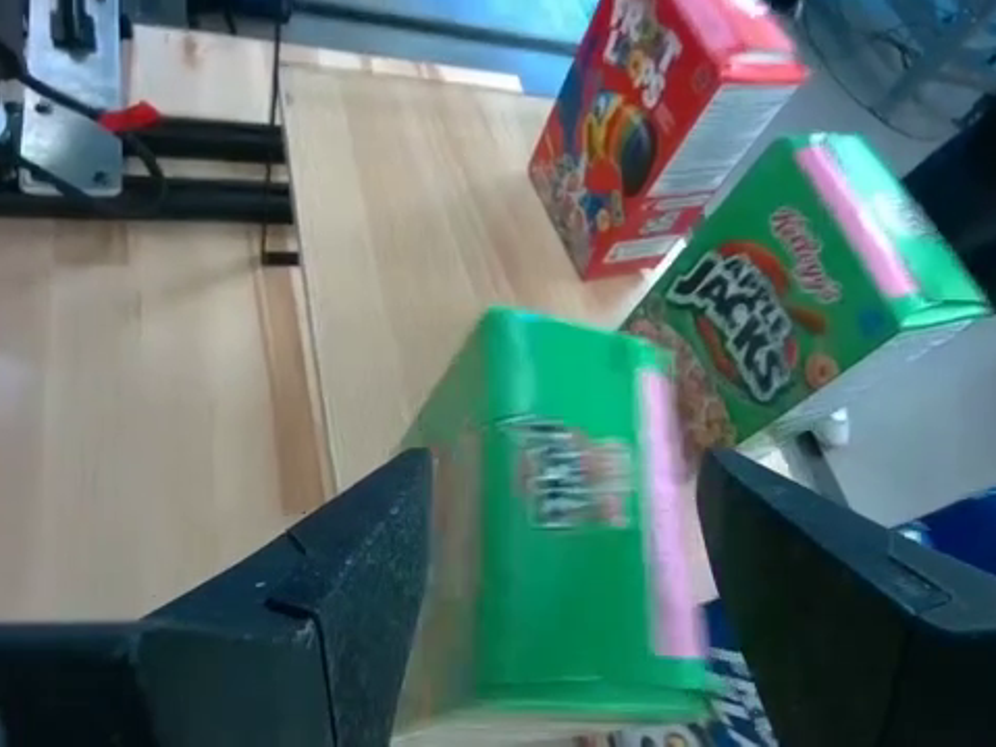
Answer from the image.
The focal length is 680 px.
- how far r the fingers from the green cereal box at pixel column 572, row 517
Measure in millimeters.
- Distance is 6 millimeters.
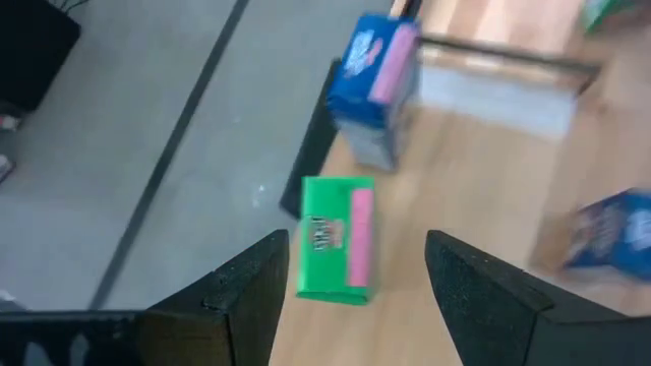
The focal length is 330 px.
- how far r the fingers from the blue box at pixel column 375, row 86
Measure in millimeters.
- Distance is 123 millimeters.
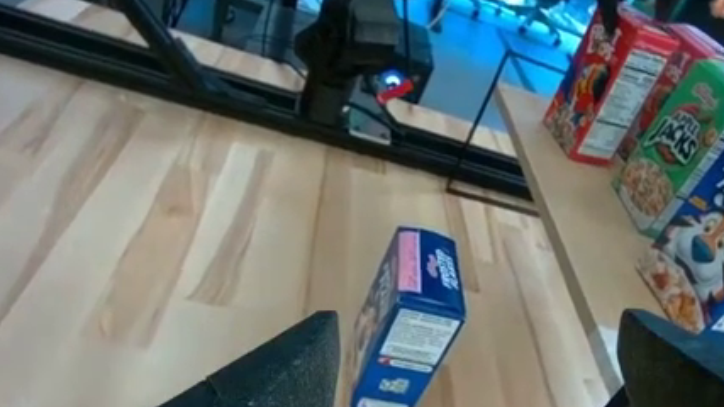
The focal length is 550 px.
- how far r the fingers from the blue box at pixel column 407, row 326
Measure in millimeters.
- Distance is 217 millimeters.
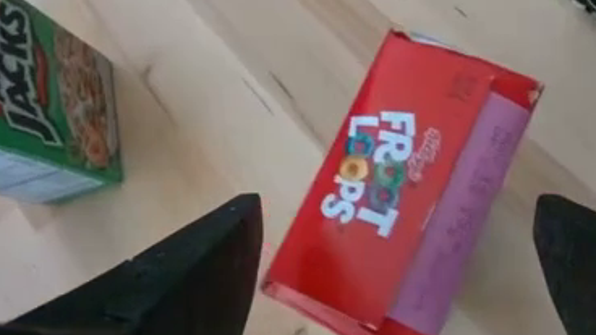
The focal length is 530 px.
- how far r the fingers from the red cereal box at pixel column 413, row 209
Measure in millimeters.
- Distance is 4 millimeters.
